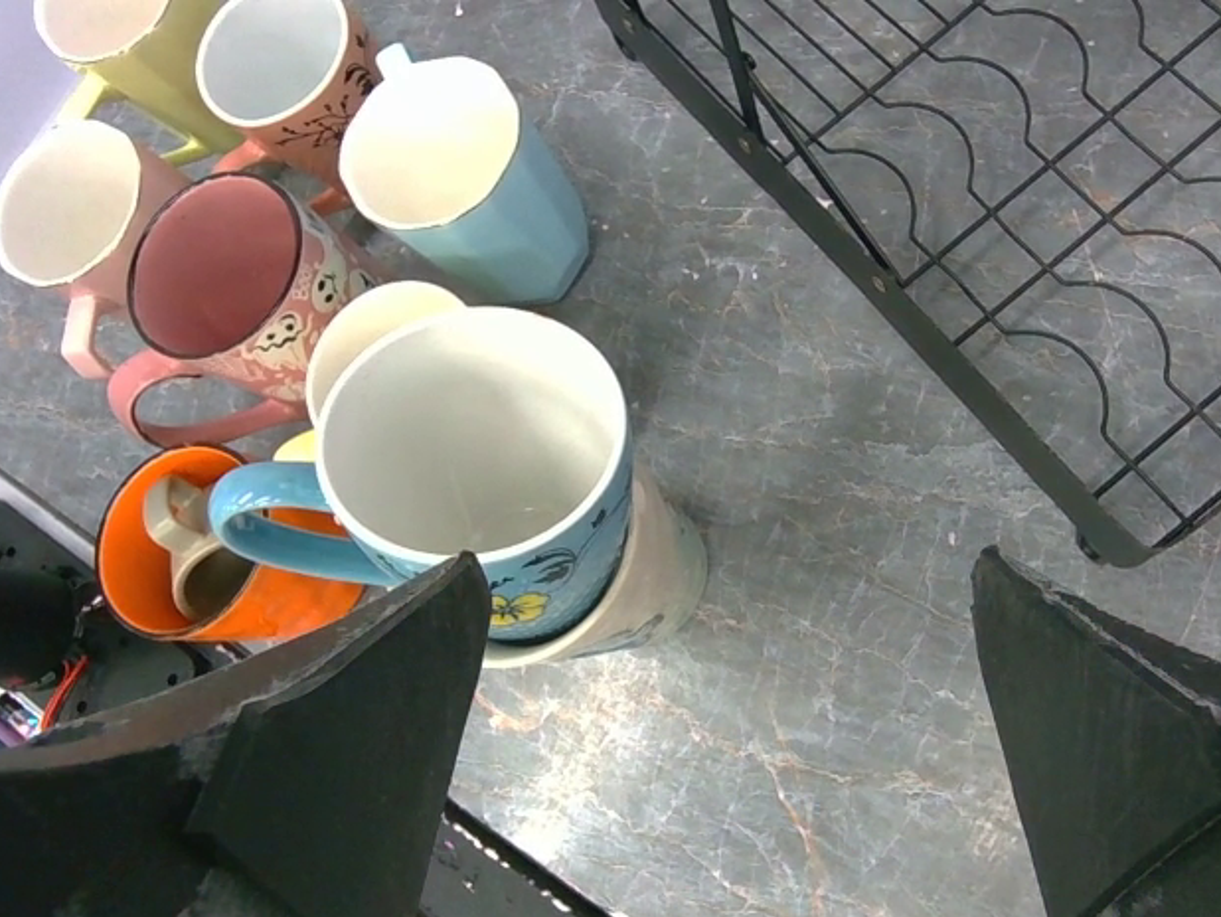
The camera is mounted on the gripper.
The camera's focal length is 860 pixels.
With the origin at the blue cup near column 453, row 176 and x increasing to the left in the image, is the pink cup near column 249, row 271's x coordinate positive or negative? positive
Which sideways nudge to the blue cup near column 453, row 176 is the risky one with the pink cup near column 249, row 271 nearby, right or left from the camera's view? left
